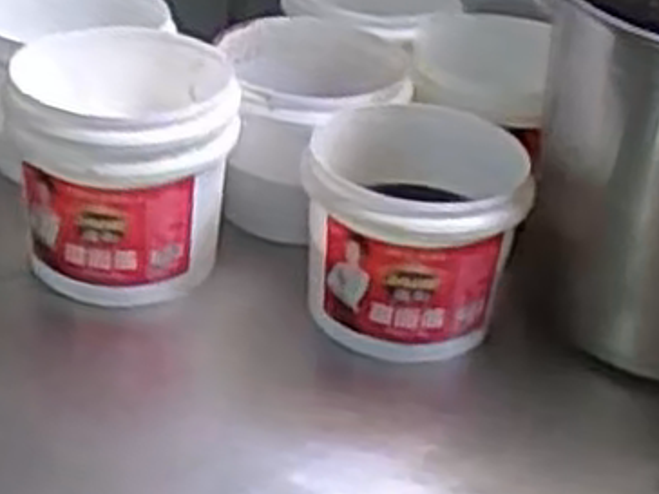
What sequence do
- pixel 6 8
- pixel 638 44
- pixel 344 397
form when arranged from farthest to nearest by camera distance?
pixel 6 8 > pixel 344 397 > pixel 638 44

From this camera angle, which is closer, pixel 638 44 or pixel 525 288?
pixel 638 44

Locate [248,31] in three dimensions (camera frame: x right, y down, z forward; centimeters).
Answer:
(-8.5, -22.9, 139.7)

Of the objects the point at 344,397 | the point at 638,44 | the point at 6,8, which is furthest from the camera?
the point at 6,8

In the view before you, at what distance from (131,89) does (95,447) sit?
1.257 feet

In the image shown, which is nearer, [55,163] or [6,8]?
[55,163]

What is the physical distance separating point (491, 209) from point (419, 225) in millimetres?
60

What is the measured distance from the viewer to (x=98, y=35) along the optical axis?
125.4 centimetres

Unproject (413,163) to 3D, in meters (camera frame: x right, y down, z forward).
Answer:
(0.074, -0.074, 1.156)

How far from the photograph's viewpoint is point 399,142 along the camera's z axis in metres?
1.174

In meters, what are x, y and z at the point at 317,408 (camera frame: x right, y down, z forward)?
(-0.009, 0.131, 1.073)

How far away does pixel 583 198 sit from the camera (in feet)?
3.588

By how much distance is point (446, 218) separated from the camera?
1.052 m

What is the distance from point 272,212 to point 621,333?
0.368m

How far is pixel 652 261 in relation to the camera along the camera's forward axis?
1.052 meters

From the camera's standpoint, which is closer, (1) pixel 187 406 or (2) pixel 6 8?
(1) pixel 187 406

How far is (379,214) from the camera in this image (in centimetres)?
106.1

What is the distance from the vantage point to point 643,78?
100.0 cm

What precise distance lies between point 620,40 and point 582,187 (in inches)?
5.87

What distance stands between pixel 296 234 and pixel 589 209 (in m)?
0.312

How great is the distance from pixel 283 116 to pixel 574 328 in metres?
0.327

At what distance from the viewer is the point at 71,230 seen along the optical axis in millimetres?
1145

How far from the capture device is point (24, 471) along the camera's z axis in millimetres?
1012
